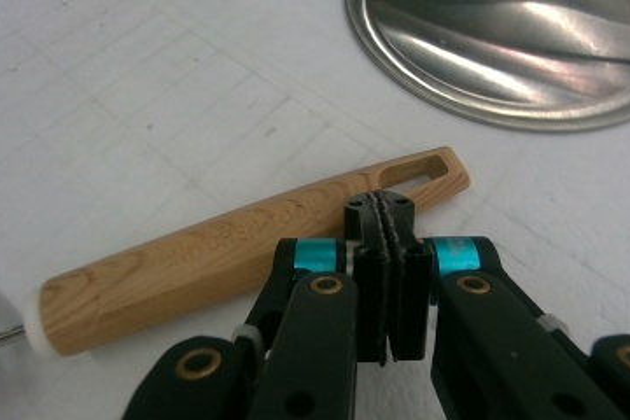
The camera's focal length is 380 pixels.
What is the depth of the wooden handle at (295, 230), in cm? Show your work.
True size ≈ 12.4 cm
Edge pixels: (27, 330), (464, 168)
Apparent size = √((464 − 27)² + (330 − 168)²) = 466 px
Distance from the camera = focal length × true size / apparent size = 380 × 12.4 / 466 = 10.1 cm
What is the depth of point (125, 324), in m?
0.093
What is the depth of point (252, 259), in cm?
9.0
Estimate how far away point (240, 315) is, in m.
0.093
